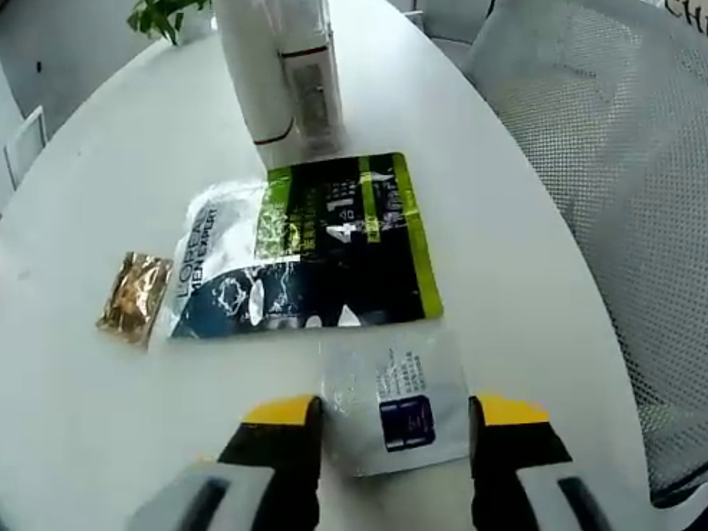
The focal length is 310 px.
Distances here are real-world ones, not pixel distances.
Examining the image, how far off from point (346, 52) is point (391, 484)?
1.445 feet

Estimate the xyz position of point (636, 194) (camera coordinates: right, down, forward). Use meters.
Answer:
(0.168, -0.043, 0.119)

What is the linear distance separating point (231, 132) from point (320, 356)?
22.3 centimetres

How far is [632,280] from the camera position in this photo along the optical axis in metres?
0.121

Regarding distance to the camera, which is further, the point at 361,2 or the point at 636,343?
the point at 361,2

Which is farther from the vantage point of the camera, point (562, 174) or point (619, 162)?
point (562, 174)

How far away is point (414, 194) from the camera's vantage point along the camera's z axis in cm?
18.0

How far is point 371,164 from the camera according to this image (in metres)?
0.195

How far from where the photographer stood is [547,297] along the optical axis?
0.442 feet

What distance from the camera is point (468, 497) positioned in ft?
0.306

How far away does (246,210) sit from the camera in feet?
0.612

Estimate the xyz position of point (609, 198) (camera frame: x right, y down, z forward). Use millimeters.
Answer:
(162, -43, 139)

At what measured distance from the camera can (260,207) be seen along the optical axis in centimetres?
18.6

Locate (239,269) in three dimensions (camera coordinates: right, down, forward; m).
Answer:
(-0.066, 0.002, 0.164)

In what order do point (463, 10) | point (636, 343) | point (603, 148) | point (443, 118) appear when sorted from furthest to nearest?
point (463, 10), point (443, 118), point (603, 148), point (636, 343)

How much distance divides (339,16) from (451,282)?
0.641 meters

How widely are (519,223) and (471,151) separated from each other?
0.232 ft

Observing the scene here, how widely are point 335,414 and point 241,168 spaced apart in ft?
0.602

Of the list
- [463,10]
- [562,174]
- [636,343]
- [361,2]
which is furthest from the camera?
[463,10]

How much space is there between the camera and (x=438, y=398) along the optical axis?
119 mm

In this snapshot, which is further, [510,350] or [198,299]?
[198,299]

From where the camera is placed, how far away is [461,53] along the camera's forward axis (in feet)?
3.798

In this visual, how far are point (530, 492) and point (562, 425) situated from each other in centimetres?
9.0
